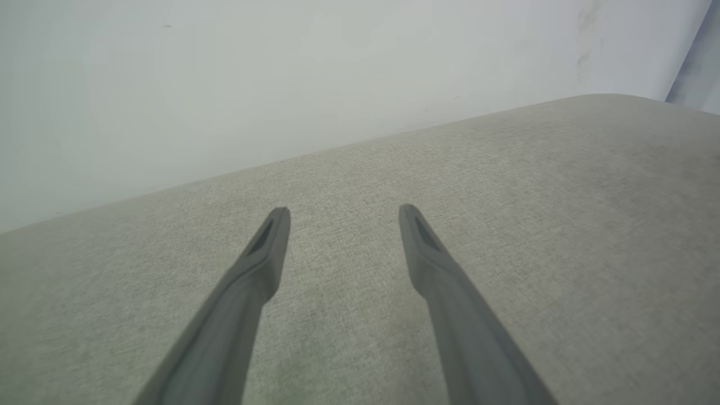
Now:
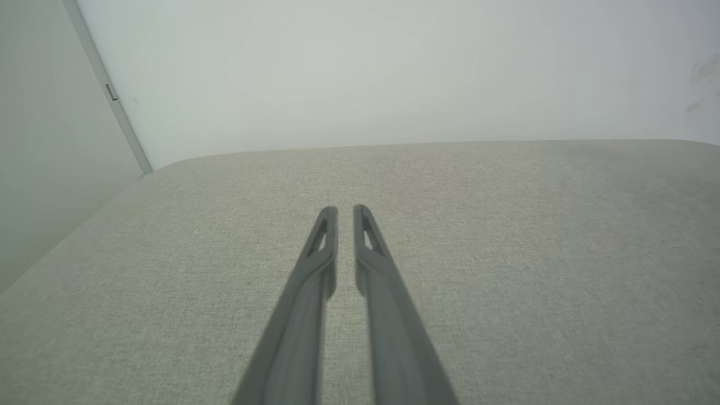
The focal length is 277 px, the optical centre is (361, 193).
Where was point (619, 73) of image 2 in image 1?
[511, 35]
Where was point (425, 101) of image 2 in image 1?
[301, 98]
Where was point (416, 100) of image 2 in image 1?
[288, 99]
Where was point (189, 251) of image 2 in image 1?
out of view
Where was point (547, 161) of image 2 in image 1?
[472, 158]
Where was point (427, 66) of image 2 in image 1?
[290, 50]
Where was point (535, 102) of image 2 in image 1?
[432, 79]
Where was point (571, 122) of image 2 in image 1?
[473, 97]
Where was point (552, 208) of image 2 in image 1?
[516, 256]
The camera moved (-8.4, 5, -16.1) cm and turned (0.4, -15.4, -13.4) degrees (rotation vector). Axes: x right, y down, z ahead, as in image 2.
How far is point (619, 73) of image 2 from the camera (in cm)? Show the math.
In image 1: (511, 35)
Lens distortion: too large to triangulate
Estimated depth ≈ 60.2 cm
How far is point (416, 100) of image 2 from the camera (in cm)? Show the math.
In image 1: (288, 99)
Lens distortion: small
Corrected for the turn = (288, 99) rotated by (-0.4, 15.4, 13.4) degrees = (386, 98)
Parallax in x = 386 − 416 = -30 px
Pixels from centre = 386 − 361 = 25 px
Depth = (focal length × move right − pixels from centre × move ahead) ÷ parallax = (277 × (-8.4) − 25 × (-16.1)) ÷ (-30) = (-2326.8 − (-402.5)) ÷ (-30) = -1924.3 ÷ (-30) = 64.1 cm
